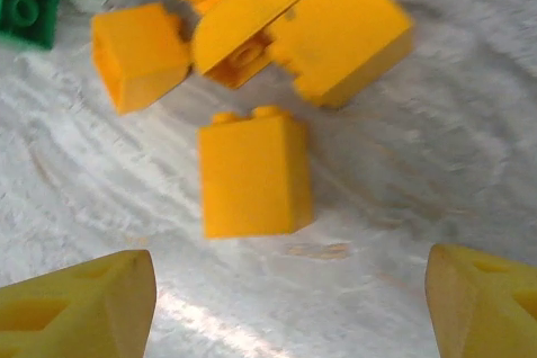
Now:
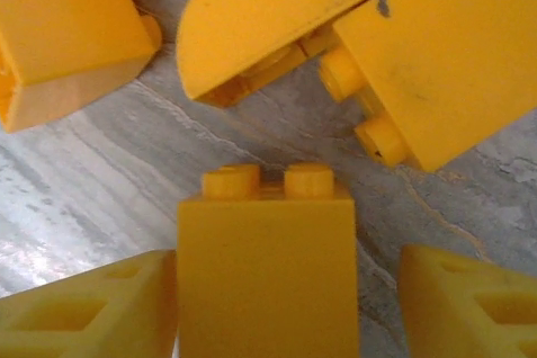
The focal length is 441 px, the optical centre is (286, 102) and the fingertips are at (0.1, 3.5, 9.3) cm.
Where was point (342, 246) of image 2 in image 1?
[276, 141]
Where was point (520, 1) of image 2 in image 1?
[361, 1]
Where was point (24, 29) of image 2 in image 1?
[123, 53]
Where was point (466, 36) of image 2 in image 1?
[335, 23]
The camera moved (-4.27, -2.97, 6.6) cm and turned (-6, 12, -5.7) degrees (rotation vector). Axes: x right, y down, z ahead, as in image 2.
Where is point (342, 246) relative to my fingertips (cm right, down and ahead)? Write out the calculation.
In image 1: (276, 141)
Lens distortion: small
Without the rotation = (276, 141) rotated by (6, -12, 5.7) degrees = (180, 89)
Parallax in x = 180 − 342 = -162 px
Pixels from centre = 180 − 286 = -106 px
Depth = (focal length × move right − pixels from centre × move ahead) ÷ parallax = (441 × (-4.27) − (-106) × 6.6) ÷ (-162) = (-1883.07 − (-699.6)) ÷ (-162) = -1183.47 ÷ (-162) = 7.3 cm
Right of the camera = (x − centre x) × depth ÷ focal length = (342 − 286) × 7.3 ÷ 441 = 0.9 cm
Down from the camera = (y − centre y) × depth ÷ focal length = (246 − 102) × 7.3 ÷ 441 = 2.4 cm
From the fingertips = (right, down, depth) − fingertips = (0.9, 2.4, 7.3) − (0.1, 3.5, 9.3) = (0.8, -1.1, -2.0) cm
Between the fingers? no
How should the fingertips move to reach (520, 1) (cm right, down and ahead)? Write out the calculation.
In image 1: (361, 1)
Lens distortion: small
Without the rotation = (361, 1) rotated by (6, -12, 5.7) degrees = (281, -43)
Parallax in x = 281 − 520 = -239 px
Pixels from centre = 281 − 286 = -5 px
Depth = (focal length × move right − pixels from centre × move ahead) ÷ parallax = (441 × (-4.27) − (-5) × 6.6) ÷ (-239) = (-1883.07 − (-33)) ÷ (-239) = -1850.07 ÷ (-239) = 7.7 cm
Right of the camera = (x − centre x) × depth ÷ focal length = (520 − 286) × 7.7 ÷ 441 = 4.1 cm
Down from the camera = (y − centre y) × depth ÷ focal length = (1 − 102) × 7.7 ÷ 441 = -1.8 cm
From the fingertips = (right, down, depth) − fingertips = (4.1, -1.8, 7.7) − (0.1, 3.5, 9.3) = (4.0, -5.3, -1.6) cm
Between the fingers? no
